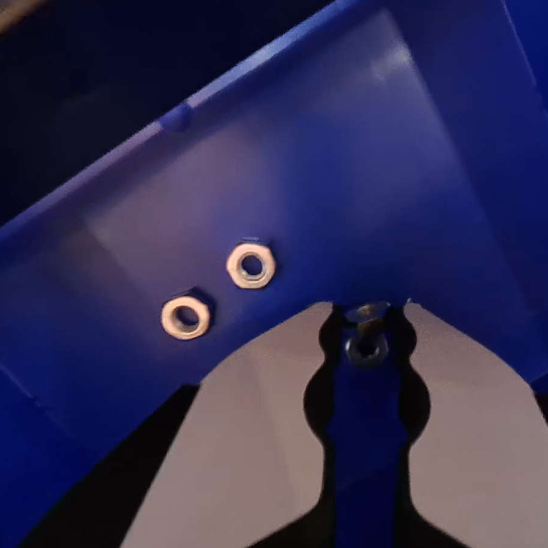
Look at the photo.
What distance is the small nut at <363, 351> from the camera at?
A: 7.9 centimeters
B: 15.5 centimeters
B
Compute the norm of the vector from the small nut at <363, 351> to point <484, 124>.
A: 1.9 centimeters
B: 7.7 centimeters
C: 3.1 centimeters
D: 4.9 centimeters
B
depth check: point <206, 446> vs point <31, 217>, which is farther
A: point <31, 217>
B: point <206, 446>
A
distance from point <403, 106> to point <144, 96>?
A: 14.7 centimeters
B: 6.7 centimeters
B
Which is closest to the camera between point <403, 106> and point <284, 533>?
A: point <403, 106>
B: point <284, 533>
B
